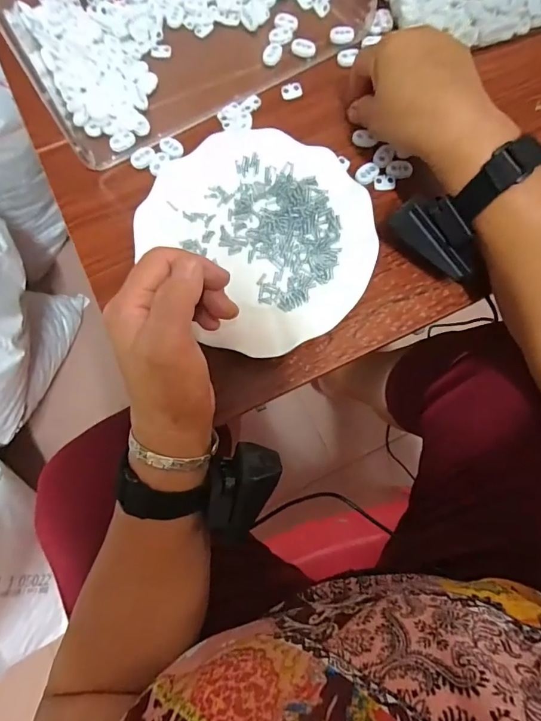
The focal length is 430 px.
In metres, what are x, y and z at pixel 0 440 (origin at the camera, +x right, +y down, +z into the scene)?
(-0.436, 0.129, 0.688)

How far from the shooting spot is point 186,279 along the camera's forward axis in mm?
230

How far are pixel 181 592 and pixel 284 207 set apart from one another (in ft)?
0.99

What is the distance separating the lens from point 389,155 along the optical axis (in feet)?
1.20

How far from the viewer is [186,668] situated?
268mm

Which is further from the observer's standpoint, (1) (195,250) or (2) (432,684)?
(1) (195,250)

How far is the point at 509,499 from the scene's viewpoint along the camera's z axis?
1.076 ft

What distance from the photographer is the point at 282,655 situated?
23.1 centimetres

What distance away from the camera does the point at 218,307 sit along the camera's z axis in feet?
0.87

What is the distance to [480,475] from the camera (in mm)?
347

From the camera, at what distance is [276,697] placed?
208 millimetres

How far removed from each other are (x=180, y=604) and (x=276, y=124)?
39.5 cm

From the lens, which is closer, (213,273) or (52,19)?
(213,273)

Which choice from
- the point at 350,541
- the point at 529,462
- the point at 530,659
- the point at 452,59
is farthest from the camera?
the point at 350,541

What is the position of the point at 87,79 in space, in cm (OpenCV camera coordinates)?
(-15.8, -24.3, 36.7)

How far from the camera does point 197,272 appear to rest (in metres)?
0.23

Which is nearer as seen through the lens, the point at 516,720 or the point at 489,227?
the point at 516,720

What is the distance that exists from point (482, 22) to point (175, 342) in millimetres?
420

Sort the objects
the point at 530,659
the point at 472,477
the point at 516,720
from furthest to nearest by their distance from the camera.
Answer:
1. the point at 472,477
2. the point at 530,659
3. the point at 516,720

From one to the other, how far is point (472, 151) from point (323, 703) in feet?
1.07

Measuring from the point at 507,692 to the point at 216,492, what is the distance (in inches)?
6.54

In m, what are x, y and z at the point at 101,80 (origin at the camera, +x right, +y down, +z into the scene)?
(-0.148, -0.244, 0.371)

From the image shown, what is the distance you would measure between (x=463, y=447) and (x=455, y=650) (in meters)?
0.19
